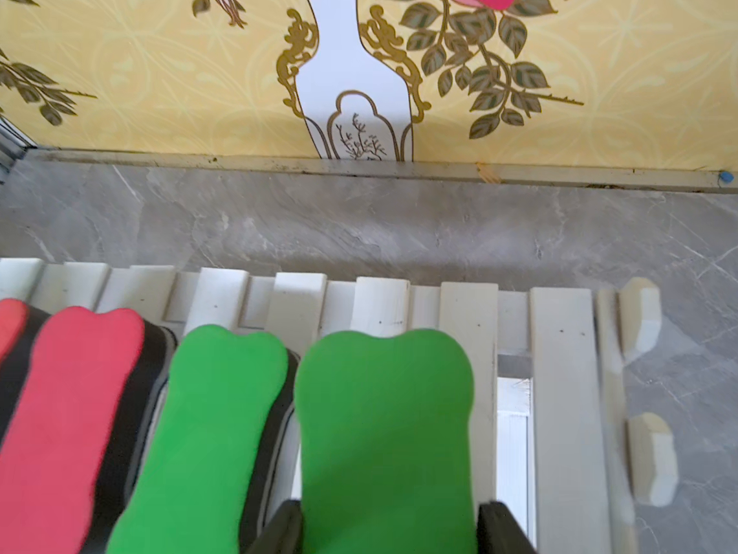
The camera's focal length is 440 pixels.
- Determine whether the point at [327, 26] is positioned at a distance of less than 300 millimeters from the camera.
- nope
- between the point at [317, 134] and the point at [691, 442] which is further from camera
- the point at [317, 134]
- Camera distance of the point at [693, 14]? (Unit: mm)
- about 337 millimeters
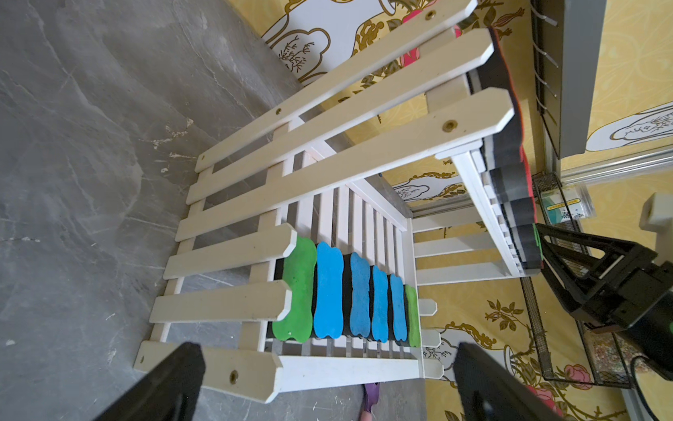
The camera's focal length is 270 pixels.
- Determine whether the point at [117, 155] is positioned at a distance of less than 400 millimeters from the camera.
- yep
- between the point at [162, 137] and the point at [594, 358] which is further from camera
- the point at [594, 358]
- Camera distance of the point at [207, 78]? (Unit: mm)
- about 346 millimeters
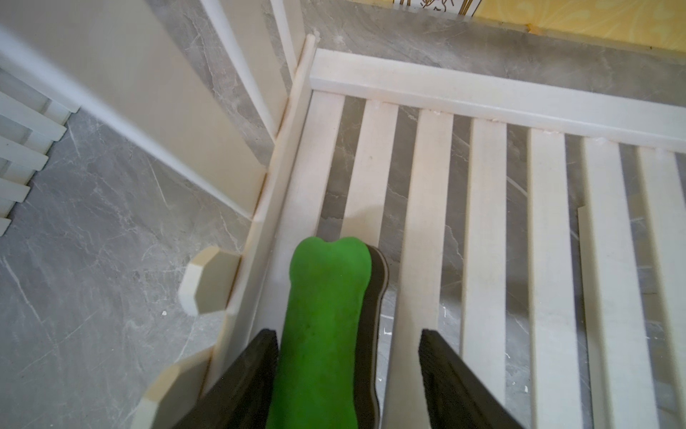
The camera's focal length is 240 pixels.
- Determine whether the point at [516, 100] is positioned at a distance of less than 300 millimeters from the camera.
- yep
- between the point at [489, 226] and the point at [191, 301] which is further from camera
- the point at [489, 226]
- Camera distance of the point at [236, 176]? (Unit: mm)
- about 88 millimeters
